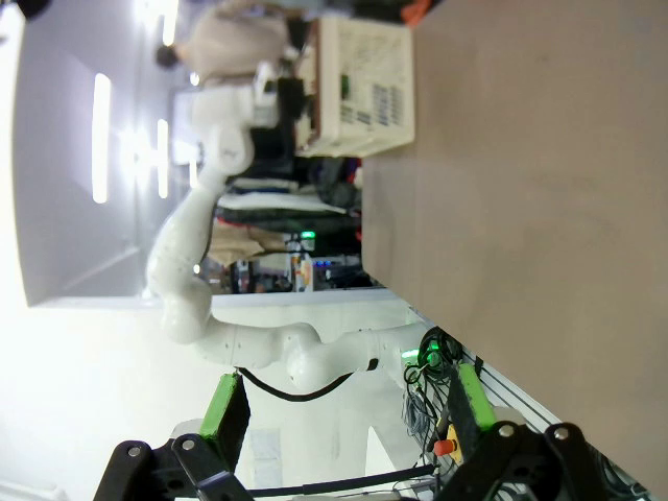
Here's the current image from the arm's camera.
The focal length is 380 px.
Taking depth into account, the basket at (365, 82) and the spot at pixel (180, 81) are 4.2 m apart.
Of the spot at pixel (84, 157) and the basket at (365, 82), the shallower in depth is the basket at (365, 82).
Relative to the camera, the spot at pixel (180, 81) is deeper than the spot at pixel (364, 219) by 2.9 m.
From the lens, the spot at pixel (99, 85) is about 2.4 m away.
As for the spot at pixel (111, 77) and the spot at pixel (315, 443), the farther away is the spot at pixel (111, 77).
